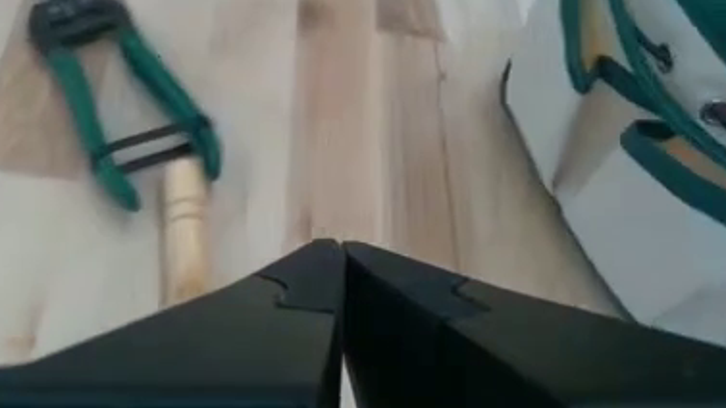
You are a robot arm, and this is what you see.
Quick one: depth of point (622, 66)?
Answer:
roughly 22.0 cm
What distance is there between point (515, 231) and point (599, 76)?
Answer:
roughly 8.8 cm
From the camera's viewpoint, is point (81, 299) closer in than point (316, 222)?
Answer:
yep
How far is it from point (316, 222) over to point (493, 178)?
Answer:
roughly 9.3 cm
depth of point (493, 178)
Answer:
roughly 30.8 cm
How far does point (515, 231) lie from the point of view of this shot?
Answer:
roughly 29.8 cm
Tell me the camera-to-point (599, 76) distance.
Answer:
roughly 23.3 cm
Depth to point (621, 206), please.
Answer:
roughly 25.2 cm
